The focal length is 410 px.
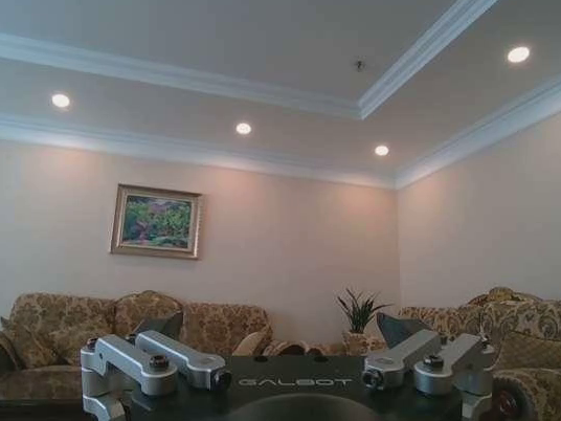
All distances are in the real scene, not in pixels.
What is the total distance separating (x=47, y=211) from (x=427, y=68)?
3359 millimetres

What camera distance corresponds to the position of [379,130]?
3.90 metres

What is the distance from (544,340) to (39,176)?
12.884ft

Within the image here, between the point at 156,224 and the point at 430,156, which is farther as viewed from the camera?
the point at 430,156

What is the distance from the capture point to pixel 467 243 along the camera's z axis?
3.72 meters

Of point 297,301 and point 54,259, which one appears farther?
point 297,301

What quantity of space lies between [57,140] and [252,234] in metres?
2.07

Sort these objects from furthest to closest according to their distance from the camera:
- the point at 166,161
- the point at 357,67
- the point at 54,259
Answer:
the point at 166,161, the point at 54,259, the point at 357,67

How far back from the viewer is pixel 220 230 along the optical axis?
4084 millimetres

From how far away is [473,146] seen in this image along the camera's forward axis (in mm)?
3806

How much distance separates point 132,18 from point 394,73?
6.254 ft

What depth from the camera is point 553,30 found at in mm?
2576

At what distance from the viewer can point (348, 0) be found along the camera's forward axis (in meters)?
2.51

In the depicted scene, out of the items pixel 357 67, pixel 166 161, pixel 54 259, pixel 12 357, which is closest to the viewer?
pixel 12 357

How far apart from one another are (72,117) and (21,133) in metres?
0.51

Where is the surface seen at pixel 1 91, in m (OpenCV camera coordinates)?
(-2.293, -0.979, 3.284)

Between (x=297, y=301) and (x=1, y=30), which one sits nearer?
(x=1, y=30)

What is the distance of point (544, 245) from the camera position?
300.8 centimetres

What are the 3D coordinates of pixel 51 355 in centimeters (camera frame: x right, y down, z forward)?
(-162.2, 103.0, 278.5)

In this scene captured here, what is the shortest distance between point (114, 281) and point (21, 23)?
2135 mm

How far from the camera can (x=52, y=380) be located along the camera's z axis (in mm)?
1903

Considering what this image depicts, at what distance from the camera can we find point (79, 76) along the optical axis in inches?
120.69

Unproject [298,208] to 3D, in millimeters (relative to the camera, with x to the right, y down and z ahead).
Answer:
(192, -12, 4424)
